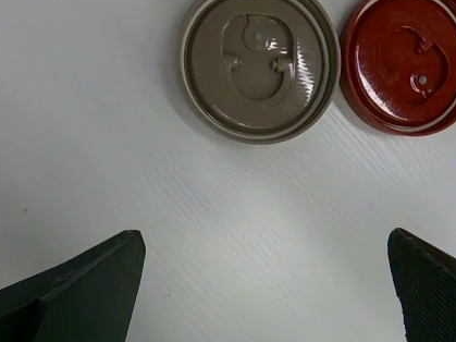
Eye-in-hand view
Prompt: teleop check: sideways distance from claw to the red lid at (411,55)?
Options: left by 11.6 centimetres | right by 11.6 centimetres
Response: right by 11.6 centimetres

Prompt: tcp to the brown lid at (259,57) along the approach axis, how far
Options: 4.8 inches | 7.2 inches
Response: 7.2 inches

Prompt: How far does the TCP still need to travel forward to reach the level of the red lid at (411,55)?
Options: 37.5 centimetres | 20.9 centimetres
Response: 20.9 centimetres

